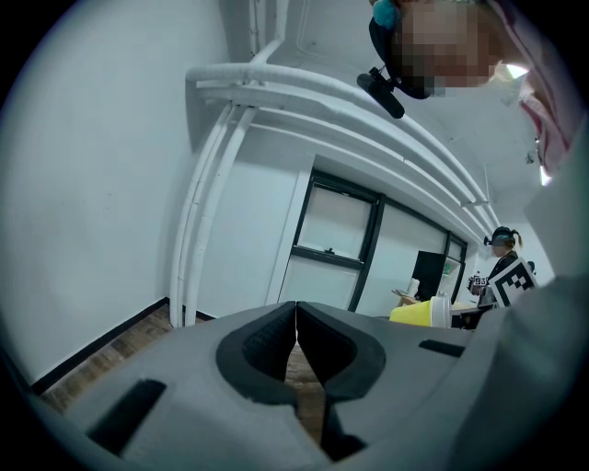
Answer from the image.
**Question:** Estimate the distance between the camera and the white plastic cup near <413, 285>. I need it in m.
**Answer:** 1.096 metres

